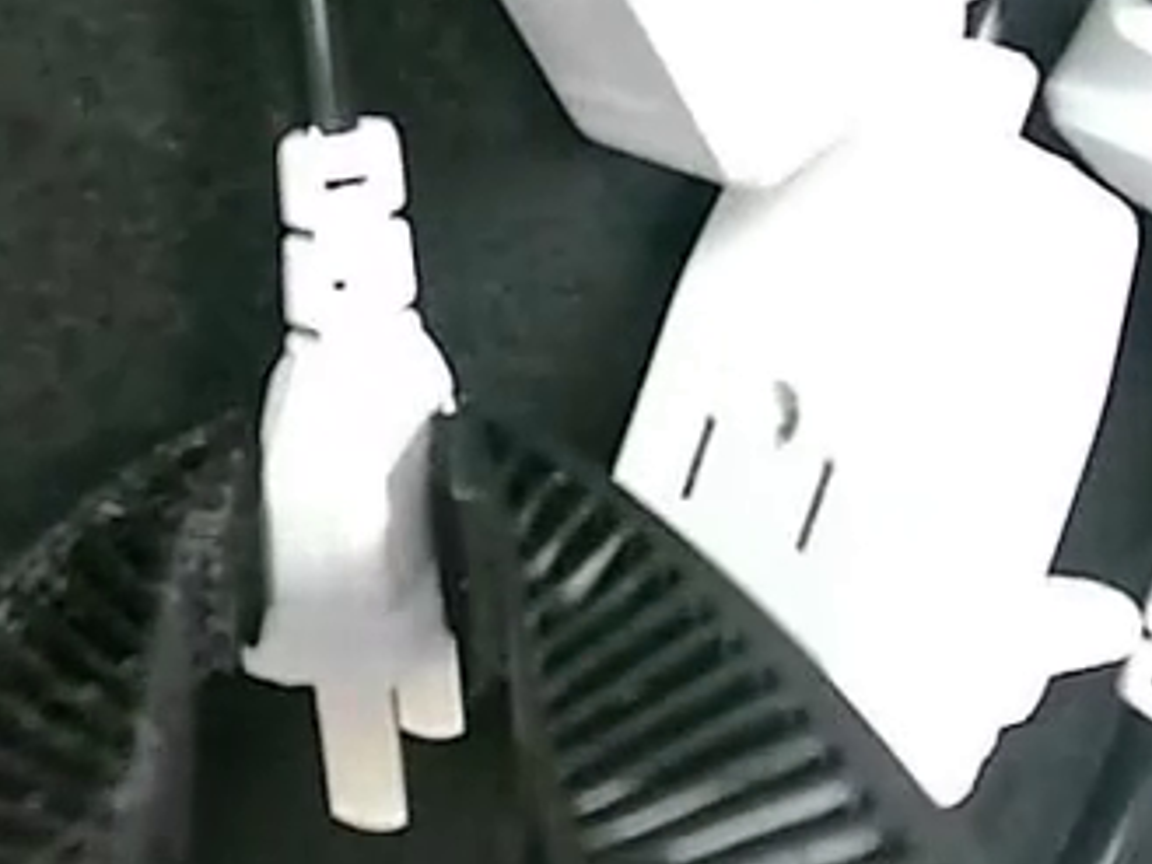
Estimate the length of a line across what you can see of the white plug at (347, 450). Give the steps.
Physical span ≈ 5.8 cm
Edge pixels: (340, 131), (356, 827)
Span in pixels = √((356 − 340)² + (827 − 131)²) = 696 px
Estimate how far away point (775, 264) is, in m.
0.12
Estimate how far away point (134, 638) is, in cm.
10.2
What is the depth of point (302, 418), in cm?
11.8
